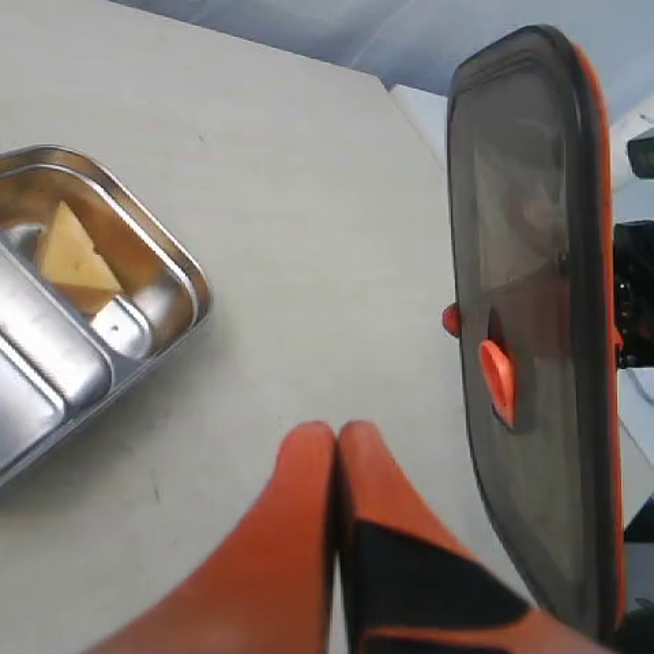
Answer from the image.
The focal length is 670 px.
[request] from the fingertips, is the cheese at column 67, row 262 under 60 cm away
a) Yes b) No
[reply] a)
